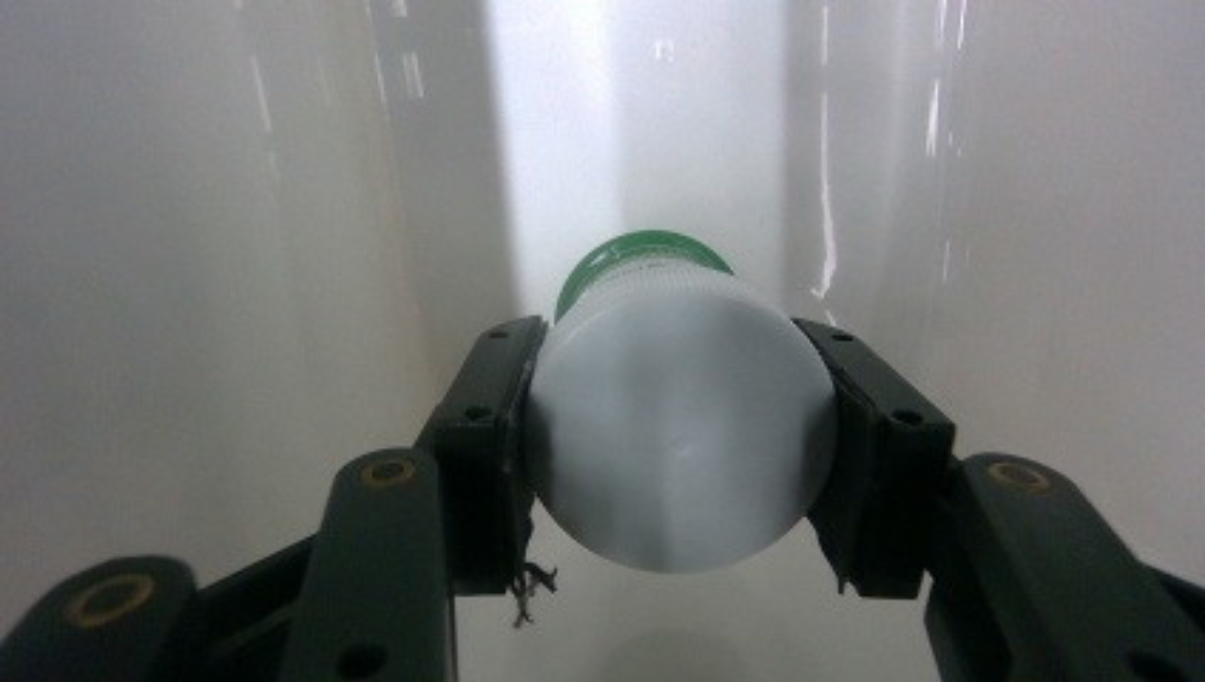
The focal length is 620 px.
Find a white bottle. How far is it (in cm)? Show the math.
Location: (669, 470)
Edge pixels: (537, 359), (832, 463)
Size in pixels = sqrt((832 - 537)**2 + (463 - 359)**2) = 313 px
True size ~ 4.2 cm
Depth = focal length * true size / size in pixels = 620 * 4.2 / 313 = 8.3 cm
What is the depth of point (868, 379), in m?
0.083
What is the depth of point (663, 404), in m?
0.080
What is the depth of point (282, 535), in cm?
21.1
